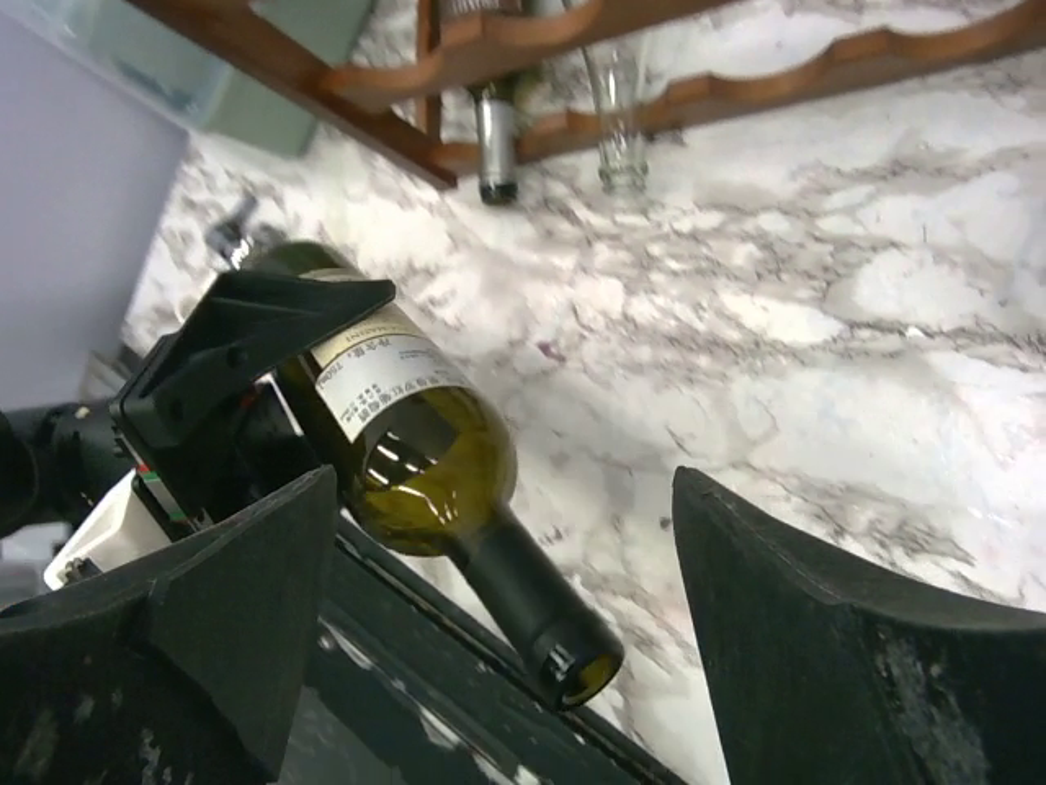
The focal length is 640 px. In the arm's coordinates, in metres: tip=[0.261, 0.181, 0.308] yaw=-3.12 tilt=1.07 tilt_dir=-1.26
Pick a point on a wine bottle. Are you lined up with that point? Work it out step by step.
Wine bottle: at (419, 450)
Spot straight below the gripper: (738, 478)
Error right in the image ~ -0.074 m
Error up in the image ~ 0.013 m
Image right, in the arm's axes = (cos(yaw), sin(yaw)) = (cos(-3.12), sin(-3.12)) = (-1.000, -0.022)
Image up, in the arm's axes = (-sin(yaw), cos(yaw)) = (0.022, -1.000)
Move = error right * image right + error up * image up = -0.074 * (-1.000, -0.022) + 0.013 * (0.022, -1.000) = (0.074, -0.011) m
New position = tip + move = (0.261, 0.181) + (0.074, -0.011) = (0.335, 0.170) m
Distance to move = sqrt(0.074**2 + (-0.011)**2) = 0.075 m
Lined up (within 0.02 m)? 0.075 >= 0.02, so no
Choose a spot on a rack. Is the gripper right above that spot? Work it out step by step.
Rack: at (481, 48)
Spot straight below the gripper: (738, 478)
Error right in the image ~ -0.094 m
Error up in the image ~ 0.234 m
Image right, in the arm's axes = (cos(yaw), sin(yaw)) = (cos(-3.12), sin(-3.12)) = (-1.000, -0.022)
Image up, in the arm's axes = (-sin(yaw), cos(yaw)) = (0.022, -1.000)
Move = error right * image right + error up * image up = -0.094 * (-1.000, -0.022) + 0.234 * (0.022, -1.000) = (0.099, -0.232) m
New position = tip + move = (0.261, 0.181) + (0.099, -0.232) = (0.360, -0.051) m
Distance to move = sqrt(0.099**2 + (-0.232)**2) = 0.252 m
Lined up (within 0.02 m)? 0.252 >= 0.02, so no
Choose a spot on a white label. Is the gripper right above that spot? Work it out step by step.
White label: at (383, 368)
Spot straight below the gripper: (738, 478)
Error right in the image ~ -0.097 m
Error up in the image ~ 0.047 m
Image right, in the arm's axes = (cos(yaw), sin(yaw)) = (cos(-3.12), sin(-3.12)) = (-1.000, -0.022)
Image up, in the arm's axes = (-sin(yaw), cos(yaw)) = (0.022, -1.000)
Move = error right * image right + error up * image up = -0.097 * (-1.000, -0.022) + 0.047 * (0.022, -1.000) = (0.098, -0.045) m
New position = tip + move = (0.261, 0.181) + (0.098, -0.045) = (0.359, 0.136) m
Distance to move = sqrt(0.098**2 + (-0.045)**2) = 0.108 m
Lined up (within 0.02 m)? 0.108 >= 0.02, so no
